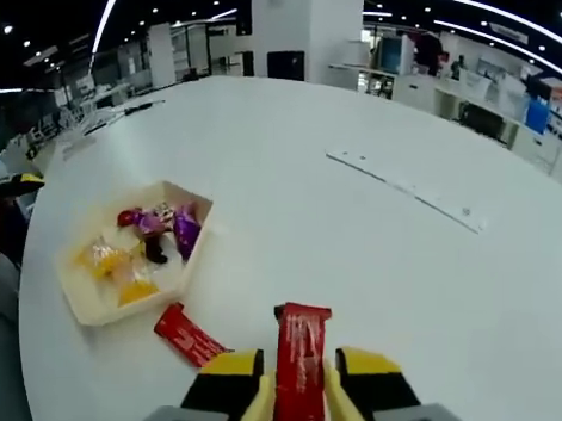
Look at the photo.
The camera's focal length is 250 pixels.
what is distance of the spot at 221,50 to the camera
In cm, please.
496.7 centimetres

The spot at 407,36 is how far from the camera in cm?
157.2 centimetres

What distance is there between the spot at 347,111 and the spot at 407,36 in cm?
173.0 centimetres

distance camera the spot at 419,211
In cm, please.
31.8 centimetres

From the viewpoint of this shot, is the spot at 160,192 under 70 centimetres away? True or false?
true

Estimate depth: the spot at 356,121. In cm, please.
62.4 centimetres

